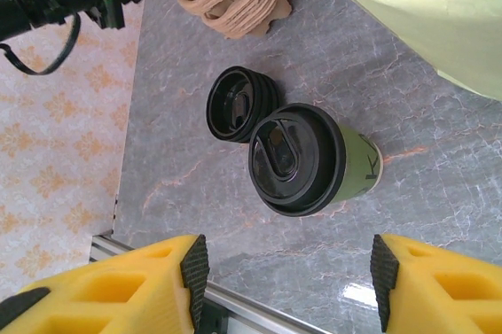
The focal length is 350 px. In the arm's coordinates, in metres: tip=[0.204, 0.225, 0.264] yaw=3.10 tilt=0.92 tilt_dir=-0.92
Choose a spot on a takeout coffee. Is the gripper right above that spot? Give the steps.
Takeout coffee: at (301, 162)
Going straight down, the gripper lands at: (486, 210)
Error right in the image ≈ -0.095 m
Error up in the image ≈ 0.036 m
Image right, in the arm's axes = (cos(yaw), sin(yaw)) = (cos(3.10), sin(3.10)) = (-0.999, 0.042)
Image up, in the arm's axes = (-sin(yaw), cos(yaw)) = (-0.042, -0.999)
Move = error right × image right + error up × image up = -0.095 × (-0.999, 0.042) + 0.036 × (-0.042, -0.999) = (0.093, -0.040) m
Goal = tip + move = (0.204, 0.225) + (0.093, -0.040) = (0.297, 0.185) m
Length of the move = √(0.093² + (-0.040)²) = 0.101 m
Lined up (within 0.02 m)? 0.101 ≥ 0.02, so no
